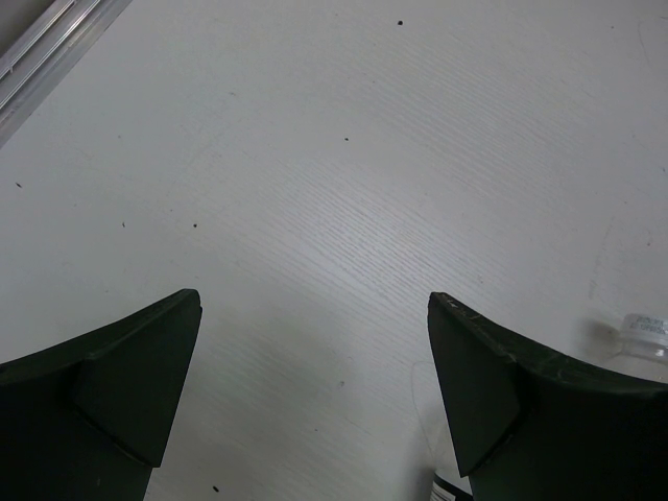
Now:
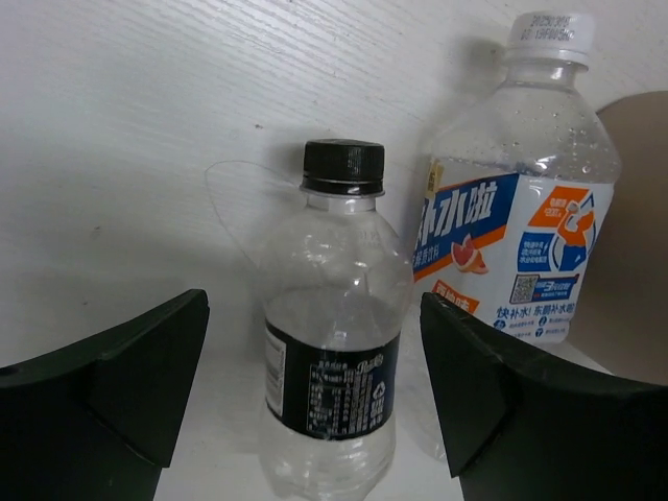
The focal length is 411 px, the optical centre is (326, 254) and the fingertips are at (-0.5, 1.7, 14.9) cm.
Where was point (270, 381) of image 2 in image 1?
out of view
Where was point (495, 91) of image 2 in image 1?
[614, 356]
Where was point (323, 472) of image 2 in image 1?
out of view
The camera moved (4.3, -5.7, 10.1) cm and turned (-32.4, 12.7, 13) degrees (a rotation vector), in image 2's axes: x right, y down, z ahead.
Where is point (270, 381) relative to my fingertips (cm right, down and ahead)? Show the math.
In image 1: out of view, so can't triangulate
Depth: about 16.9 cm
Right of the camera = (x - centre x) * depth / focal length = (270 - 326) * 16.9 / 411 = -2.3 cm
Down from the camera = (y - centre y) * depth / focal length = (381 - 254) * 16.9 / 411 = 5.2 cm
Offset = (right, down, depth) - fingertips = (-2.3, 5.2, 16.9) - (-0.5, 1.7, 14.9) = (-1.8, 3.5, 2.0) cm
Between the fingers? no
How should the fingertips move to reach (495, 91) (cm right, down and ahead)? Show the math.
In image 1: (614, 356)
Lens distortion: small, but the parallax is too slight for a reliable depth
Depth: about 17.0 cm
Right of the camera = (x - centre x) * depth / focal length = (495 - 326) * 17.0 / 411 = 7.0 cm
Down from the camera = (y - centre y) * depth / focal length = (91 - 254) * 17.0 / 411 = -6.7 cm
Offset = (right, down, depth) - fingertips = (7.0, -6.7, 17.0) - (-0.5, 1.7, 14.9) = (7.5, -8.4, 2.1) cm
Between the fingers? no
